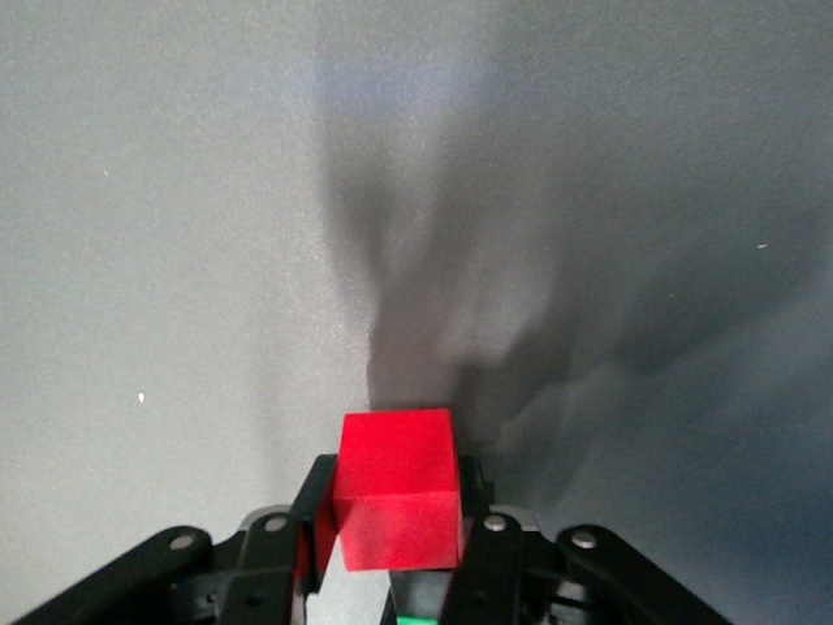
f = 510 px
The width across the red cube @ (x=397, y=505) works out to 3 cm.
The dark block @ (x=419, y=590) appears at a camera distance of 16 cm.
